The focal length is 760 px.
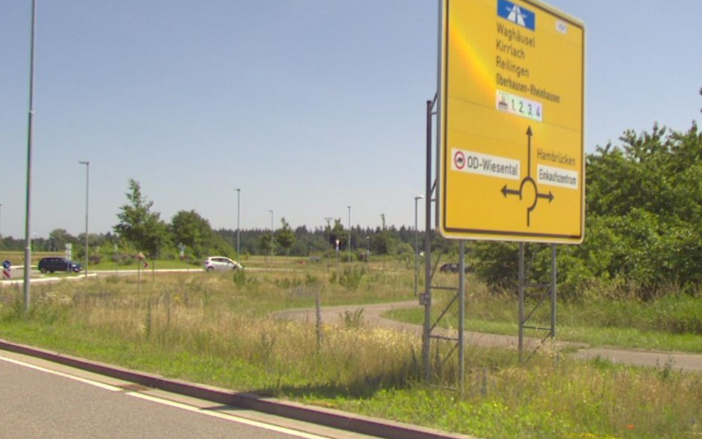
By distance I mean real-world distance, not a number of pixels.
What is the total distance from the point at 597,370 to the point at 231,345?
563 centimetres

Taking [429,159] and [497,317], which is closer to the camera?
[429,159]

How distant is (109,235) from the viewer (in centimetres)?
3695

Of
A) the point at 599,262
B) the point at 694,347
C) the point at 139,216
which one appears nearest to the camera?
the point at 694,347

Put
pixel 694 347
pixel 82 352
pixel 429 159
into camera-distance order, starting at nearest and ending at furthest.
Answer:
pixel 429 159 < pixel 82 352 < pixel 694 347

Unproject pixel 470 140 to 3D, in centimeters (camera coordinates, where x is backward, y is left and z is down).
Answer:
(-862, -137, -88)

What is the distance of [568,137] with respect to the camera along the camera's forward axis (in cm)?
1004

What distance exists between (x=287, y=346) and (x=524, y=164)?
14.6 feet

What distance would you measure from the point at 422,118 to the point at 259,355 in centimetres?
413

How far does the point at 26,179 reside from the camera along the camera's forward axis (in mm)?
17235

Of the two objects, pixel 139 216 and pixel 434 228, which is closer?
pixel 434 228

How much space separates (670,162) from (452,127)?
57.7 ft

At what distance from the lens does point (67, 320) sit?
16.4 metres

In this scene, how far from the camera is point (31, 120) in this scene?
17.5 metres

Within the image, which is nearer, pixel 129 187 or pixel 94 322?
pixel 94 322

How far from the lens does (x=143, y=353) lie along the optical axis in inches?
460

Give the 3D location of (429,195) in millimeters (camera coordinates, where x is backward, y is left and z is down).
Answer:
(-8828, -918, -269)

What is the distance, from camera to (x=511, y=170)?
30.1 ft

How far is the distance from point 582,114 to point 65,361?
26.3 ft

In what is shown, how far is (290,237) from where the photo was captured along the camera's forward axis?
72.2m

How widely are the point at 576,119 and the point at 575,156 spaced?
1.65 ft

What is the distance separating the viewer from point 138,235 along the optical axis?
3653 centimetres

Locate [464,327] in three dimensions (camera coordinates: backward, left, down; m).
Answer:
(-19.65, -2.97, 2.75)
